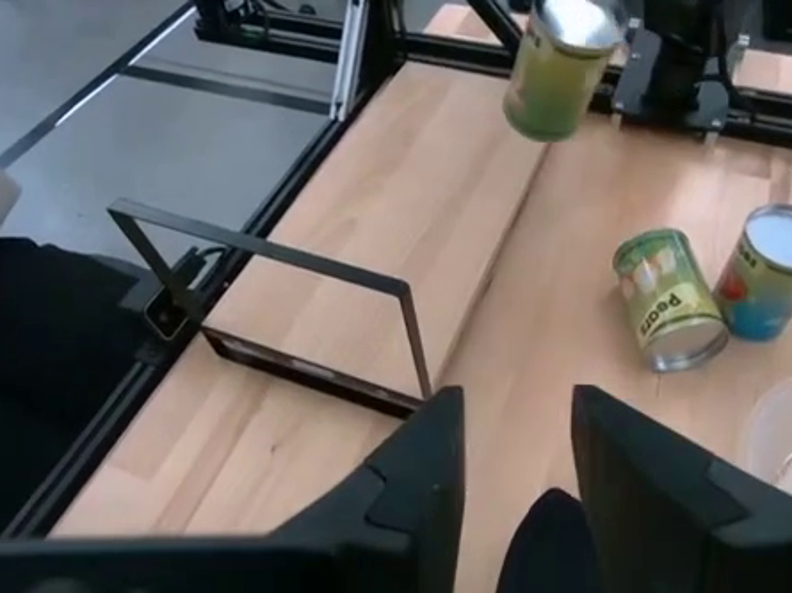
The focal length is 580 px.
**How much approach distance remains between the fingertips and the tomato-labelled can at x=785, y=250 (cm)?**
31.9 cm

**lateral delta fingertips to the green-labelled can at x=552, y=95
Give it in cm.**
Right: 5.0 cm

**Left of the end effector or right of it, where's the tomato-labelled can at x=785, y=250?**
Right

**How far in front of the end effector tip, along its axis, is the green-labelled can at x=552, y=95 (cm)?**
35.2 cm

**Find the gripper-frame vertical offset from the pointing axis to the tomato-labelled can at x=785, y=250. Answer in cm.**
Down: 4.5 cm

